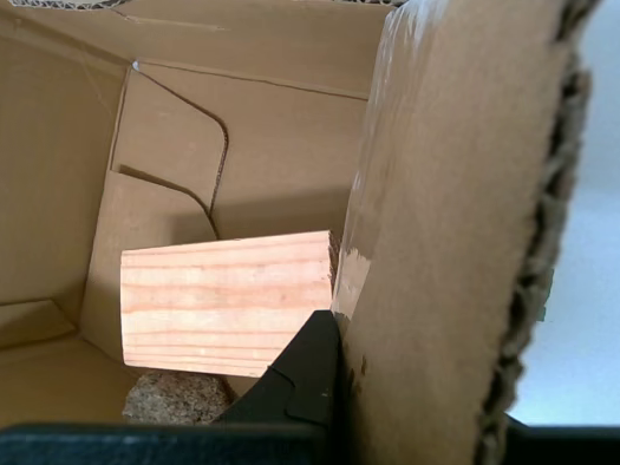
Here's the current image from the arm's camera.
Answer this for the image: point (284,40) closer to the camera than point (268,104)?
A: No
B: Yes
B: Yes
From point (216,152), how far is point (268,104)?
A: 1.2 centimetres
B: 2.2 centimetres
C: 0.7 centimetres
D: 4.2 centimetres
D: 4.2 centimetres
Could you estimate how far point (216,152) is from the camera?
A: 12.7 centimetres
B: 26.2 centimetres
C: 18.2 centimetres
B: 26.2 centimetres
Which is more close to camera, point (227,292) or point (45,256)?
A: point (45,256)
B: point (227,292)
B: point (227,292)
how far is it point (169,103) to point (321,270)
A: 28.8 centimetres
B: 16.2 centimetres
B: 16.2 centimetres
Estimate how far point (284,40) lies from point (45,256) in the physical scene.
A: 21.1 centimetres
B: 6.8 centimetres
C: 9.9 centimetres
D: 14.5 centimetres
A: 21.1 centimetres
